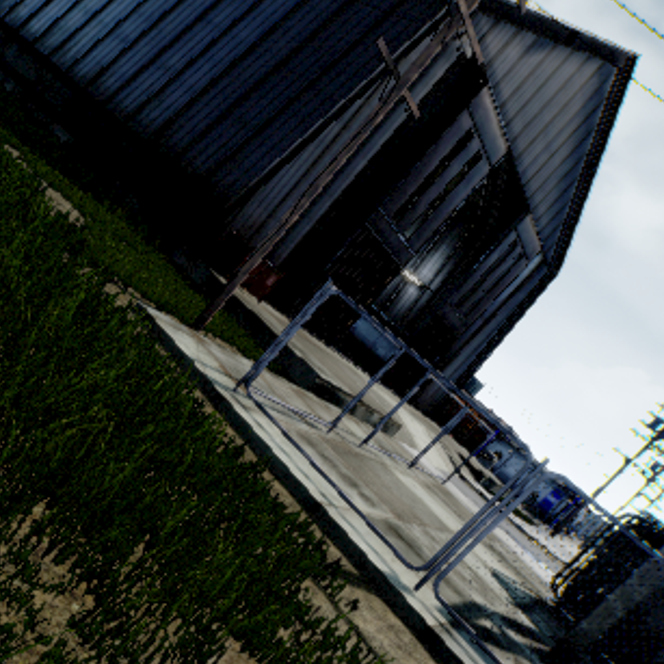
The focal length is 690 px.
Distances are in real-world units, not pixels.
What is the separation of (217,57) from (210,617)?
21.7m

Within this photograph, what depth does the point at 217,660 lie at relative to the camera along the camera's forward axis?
3999mm

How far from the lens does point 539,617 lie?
557 inches

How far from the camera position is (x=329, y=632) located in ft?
18.2

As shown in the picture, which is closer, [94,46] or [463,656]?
[463,656]

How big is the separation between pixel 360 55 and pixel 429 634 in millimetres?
17650

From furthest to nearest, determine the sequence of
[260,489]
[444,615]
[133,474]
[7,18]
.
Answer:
1. [7,18]
2. [444,615]
3. [260,489]
4. [133,474]

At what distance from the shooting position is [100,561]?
3771mm

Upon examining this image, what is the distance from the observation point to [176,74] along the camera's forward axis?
22758 millimetres

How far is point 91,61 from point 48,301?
20943 millimetres

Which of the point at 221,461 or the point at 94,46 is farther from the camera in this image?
the point at 94,46

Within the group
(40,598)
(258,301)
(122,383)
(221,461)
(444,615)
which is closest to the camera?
(40,598)

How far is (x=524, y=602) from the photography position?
47.0 ft

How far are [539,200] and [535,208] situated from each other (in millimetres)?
476

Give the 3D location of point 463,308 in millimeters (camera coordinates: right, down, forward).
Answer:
(6244, -1102, 36579)

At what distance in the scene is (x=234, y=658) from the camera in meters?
4.39

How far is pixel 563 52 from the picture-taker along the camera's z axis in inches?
1103

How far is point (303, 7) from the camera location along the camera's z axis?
22.8 m

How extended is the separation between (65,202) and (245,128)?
7604 millimetres

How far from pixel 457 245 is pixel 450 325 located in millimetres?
9502

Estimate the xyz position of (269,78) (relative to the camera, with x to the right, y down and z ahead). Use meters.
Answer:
(-2.07, -7.78, 21.71)

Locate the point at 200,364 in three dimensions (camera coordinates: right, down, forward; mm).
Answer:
(-2021, 500, 10236)
